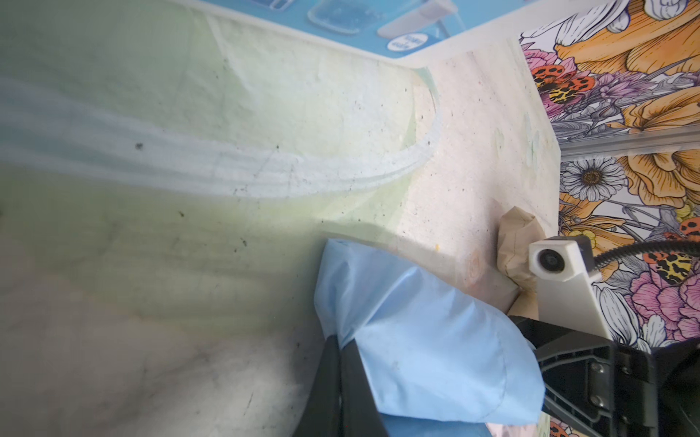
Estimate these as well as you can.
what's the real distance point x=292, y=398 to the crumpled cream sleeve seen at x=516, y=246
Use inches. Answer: 10.4 inches
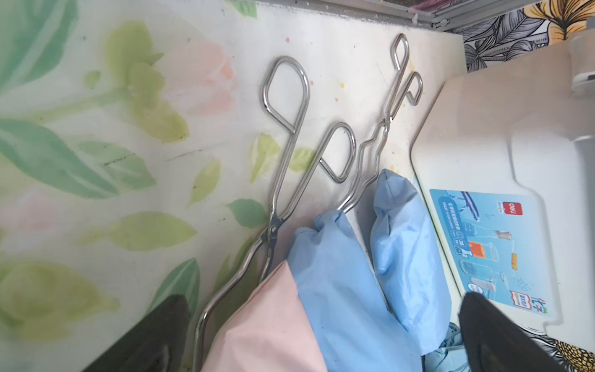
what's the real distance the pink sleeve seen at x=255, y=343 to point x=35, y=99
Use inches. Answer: 4.9 inches
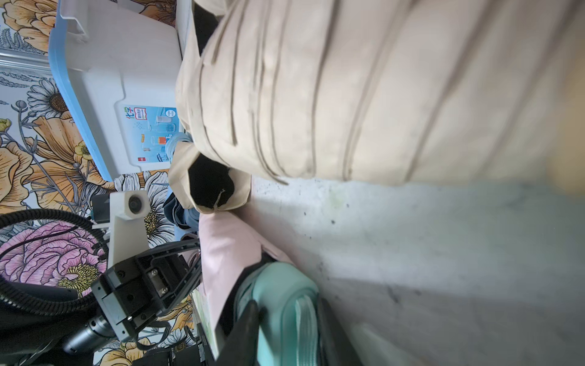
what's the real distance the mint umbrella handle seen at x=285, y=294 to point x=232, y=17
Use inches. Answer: 3.8 inches
